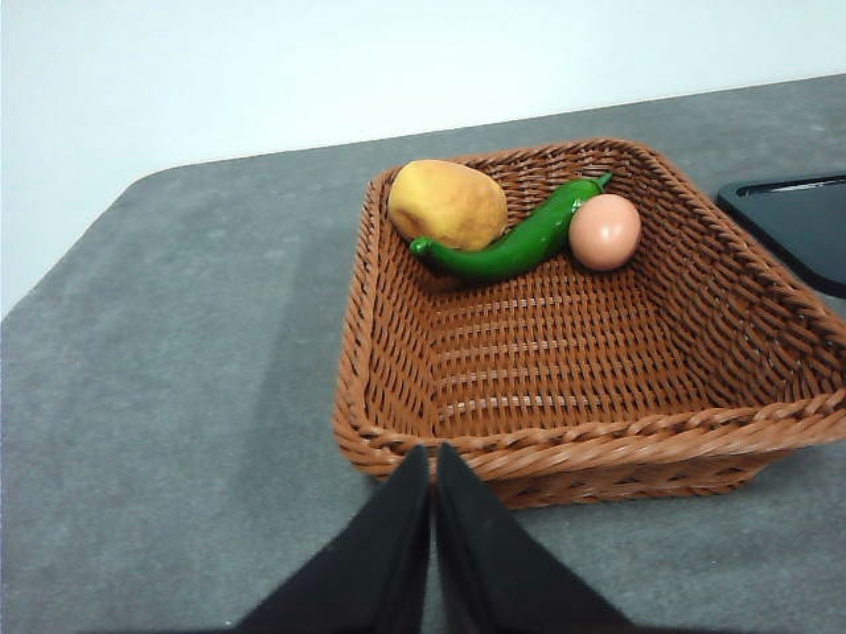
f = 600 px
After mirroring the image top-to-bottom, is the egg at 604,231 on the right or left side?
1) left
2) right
2)
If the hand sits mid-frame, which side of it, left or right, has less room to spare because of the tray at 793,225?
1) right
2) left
1)
